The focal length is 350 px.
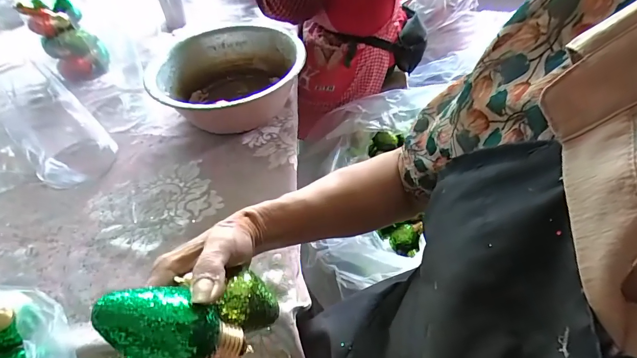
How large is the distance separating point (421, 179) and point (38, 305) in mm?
434

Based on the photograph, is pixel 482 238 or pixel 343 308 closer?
pixel 482 238

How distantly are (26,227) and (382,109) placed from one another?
0.731m

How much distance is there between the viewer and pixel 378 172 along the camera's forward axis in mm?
378

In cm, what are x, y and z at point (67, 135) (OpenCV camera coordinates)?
(-48.8, -8.4, 67.5)

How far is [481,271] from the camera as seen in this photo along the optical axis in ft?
0.577

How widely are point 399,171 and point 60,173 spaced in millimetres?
625

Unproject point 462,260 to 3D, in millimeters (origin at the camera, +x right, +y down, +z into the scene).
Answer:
(76, 43, 184)

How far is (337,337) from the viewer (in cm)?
38.1

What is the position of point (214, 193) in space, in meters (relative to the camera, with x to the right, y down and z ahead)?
(-0.167, 0.022, 0.556)

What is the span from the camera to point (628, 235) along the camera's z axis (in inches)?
4.83

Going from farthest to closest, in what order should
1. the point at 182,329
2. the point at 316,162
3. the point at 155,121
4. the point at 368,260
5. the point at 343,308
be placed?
1. the point at 316,162
2. the point at 155,121
3. the point at 368,260
4. the point at 343,308
5. the point at 182,329

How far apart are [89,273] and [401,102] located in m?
0.716

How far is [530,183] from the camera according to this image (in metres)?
0.179

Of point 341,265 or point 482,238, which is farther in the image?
point 341,265

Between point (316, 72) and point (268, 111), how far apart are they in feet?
1.038

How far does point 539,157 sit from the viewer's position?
0.180m

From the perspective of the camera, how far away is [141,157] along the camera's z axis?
0.620 m

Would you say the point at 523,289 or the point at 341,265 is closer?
the point at 523,289

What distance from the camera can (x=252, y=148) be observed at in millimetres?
623

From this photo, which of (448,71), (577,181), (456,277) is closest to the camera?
(577,181)

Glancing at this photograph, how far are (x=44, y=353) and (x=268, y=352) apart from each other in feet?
0.778

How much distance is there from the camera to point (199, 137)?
2.130 ft
